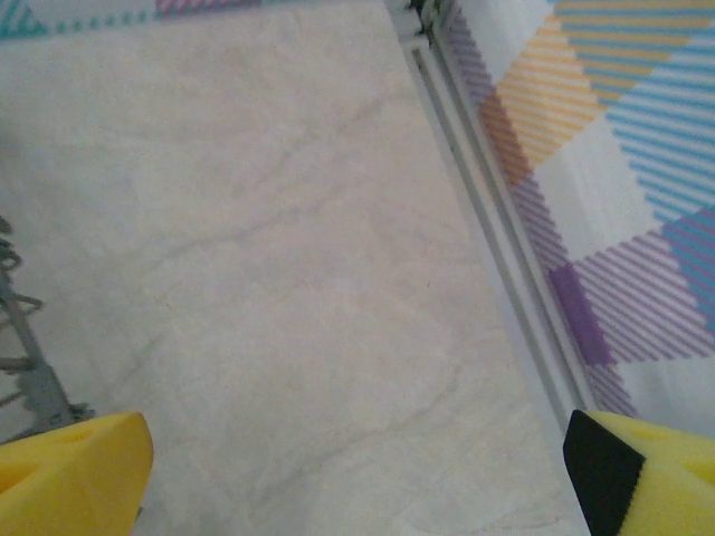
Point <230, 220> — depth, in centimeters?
31.7 centimeters, roughly.

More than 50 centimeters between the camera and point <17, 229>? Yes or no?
No.

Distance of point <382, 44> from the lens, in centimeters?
Its depth is about 37.9 centimeters.

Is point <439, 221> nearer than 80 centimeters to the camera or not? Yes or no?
Yes.

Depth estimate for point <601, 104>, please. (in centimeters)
Approximately 30.1 centimeters.

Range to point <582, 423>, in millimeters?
Depth: 87 millimeters.

